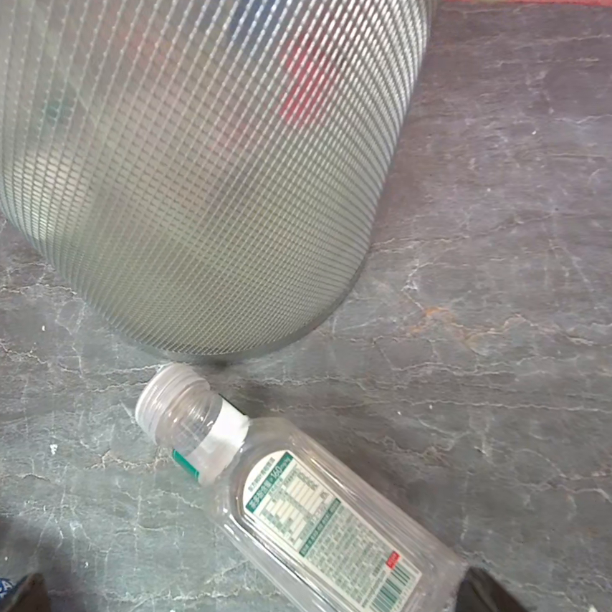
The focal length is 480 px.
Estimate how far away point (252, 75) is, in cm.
13.2
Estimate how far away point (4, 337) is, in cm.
32.9
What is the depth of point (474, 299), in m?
0.302
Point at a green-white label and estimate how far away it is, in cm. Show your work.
Location: (314, 527)
Opposite edges: (307, 567), (353, 510)
Size in the image = sqrt((353 - 307)**2 + (567 - 510)**2) = 73 px
Physical size ~ 2.9 cm
Distance from the camera = focal length * physical size / size in the image = 480 * 2.9 / 73 = 19.1 cm
